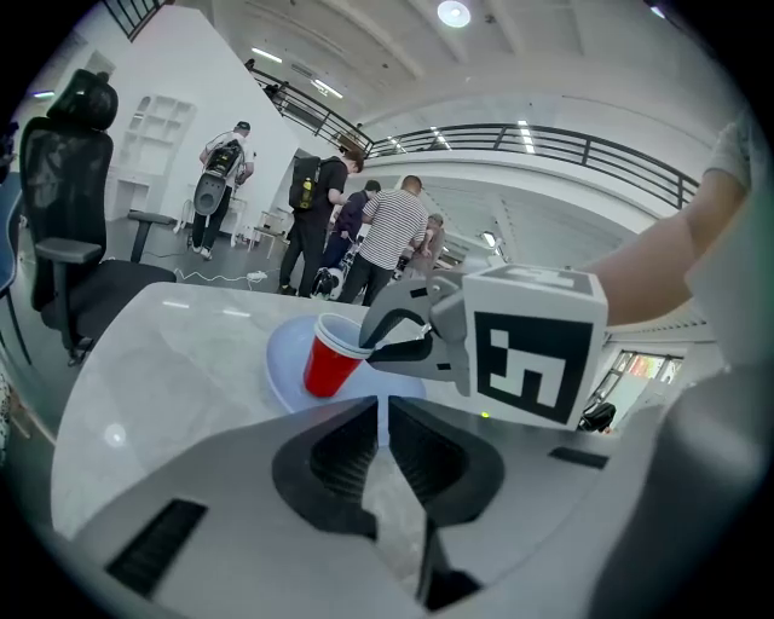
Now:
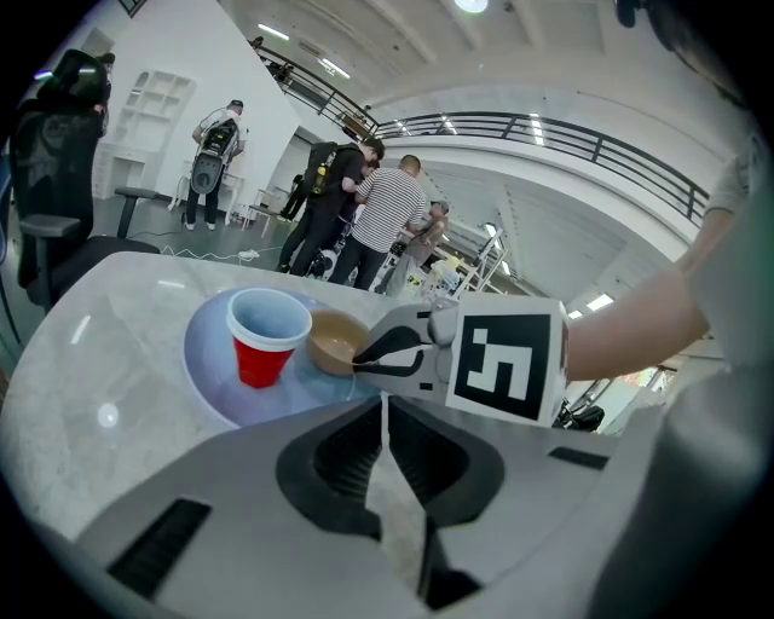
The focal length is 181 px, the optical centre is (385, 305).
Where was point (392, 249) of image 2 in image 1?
[397, 265]
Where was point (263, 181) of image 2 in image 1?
[265, 203]
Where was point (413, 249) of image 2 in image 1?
[415, 263]
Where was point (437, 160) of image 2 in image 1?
[432, 175]
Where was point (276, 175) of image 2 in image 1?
[278, 197]
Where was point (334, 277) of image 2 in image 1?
[343, 296]
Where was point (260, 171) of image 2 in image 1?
[262, 192]
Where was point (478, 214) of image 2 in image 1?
[475, 224]
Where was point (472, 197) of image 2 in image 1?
[468, 208]
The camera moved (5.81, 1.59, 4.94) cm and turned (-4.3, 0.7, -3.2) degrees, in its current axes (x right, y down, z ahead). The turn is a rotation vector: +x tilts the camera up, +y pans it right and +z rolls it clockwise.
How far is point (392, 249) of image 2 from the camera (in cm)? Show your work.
In image 1: (397, 265)
Lens distortion: small
With the camera's turn undone = (397, 265) rotated by (4.3, -0.7, 3.2) degrees = (398, 251)
Shift in x = 398 - 392 = 6 px, too small to triangulate
Depth by eye: about 285.5 cm
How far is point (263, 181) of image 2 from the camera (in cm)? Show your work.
In image 1: (265, 203)
Lens distortion: too large to triangulate
Depth by eye: about 234.8 cm
